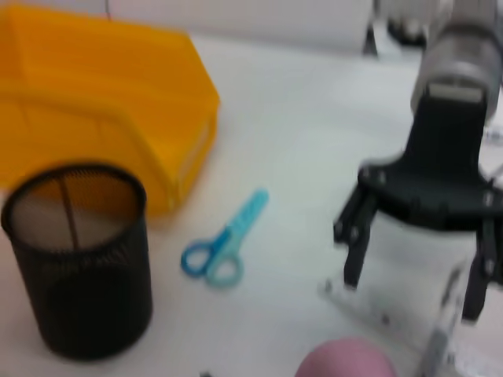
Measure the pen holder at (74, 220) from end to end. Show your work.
True size ≈ 12.8 cm
Edges: (71, 166), (82, 359)
Size in pixels = √((82 − 71)² + (359 − 166)²) = 193 px
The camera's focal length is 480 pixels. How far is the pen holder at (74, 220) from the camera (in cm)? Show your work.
Distance = focal length × true size / size in pixels = 480 × 12.8 / 193 = 31.8 cm
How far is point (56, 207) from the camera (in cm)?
32.8
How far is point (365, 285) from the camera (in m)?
0.390
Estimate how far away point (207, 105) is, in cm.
47.7
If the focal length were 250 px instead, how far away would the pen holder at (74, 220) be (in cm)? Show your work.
Distance = focal length × true size / size in pixels = 250 × 12.8 / 193 = 16.6 cm
